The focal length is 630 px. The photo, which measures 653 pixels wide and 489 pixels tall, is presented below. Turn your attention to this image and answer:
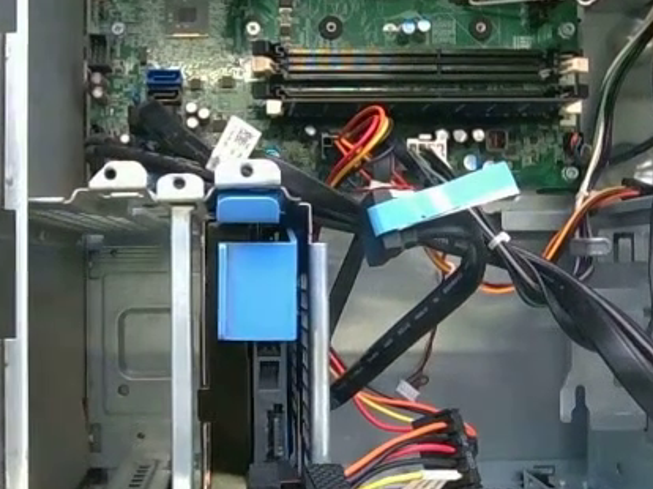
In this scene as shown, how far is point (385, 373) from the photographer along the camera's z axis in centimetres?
32.4

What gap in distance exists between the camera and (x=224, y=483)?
6.52 inches

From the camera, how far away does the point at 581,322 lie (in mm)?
237

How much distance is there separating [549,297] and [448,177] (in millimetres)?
62

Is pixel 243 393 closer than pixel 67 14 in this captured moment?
Yes

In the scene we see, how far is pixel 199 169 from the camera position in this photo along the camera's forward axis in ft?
0.785

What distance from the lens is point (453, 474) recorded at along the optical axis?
0.188m

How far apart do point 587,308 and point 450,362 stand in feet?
0.351

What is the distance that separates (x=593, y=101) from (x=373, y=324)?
0.522 ft

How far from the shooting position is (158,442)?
0.305 m

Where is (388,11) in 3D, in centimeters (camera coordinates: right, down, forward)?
(3.0, -11.5, 31.7)

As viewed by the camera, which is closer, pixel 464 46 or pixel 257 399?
pixel 257 399

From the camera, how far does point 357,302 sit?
326mm

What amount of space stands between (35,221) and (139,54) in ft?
0.389

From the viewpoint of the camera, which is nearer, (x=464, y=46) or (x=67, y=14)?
(x=67, y=14)

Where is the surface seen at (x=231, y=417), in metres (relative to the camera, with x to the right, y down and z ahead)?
(-0.026, 0.047, 0.167)

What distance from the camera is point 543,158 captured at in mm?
324

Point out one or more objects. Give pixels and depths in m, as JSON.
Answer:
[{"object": "disk", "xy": [257, 291], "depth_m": 0.164}]
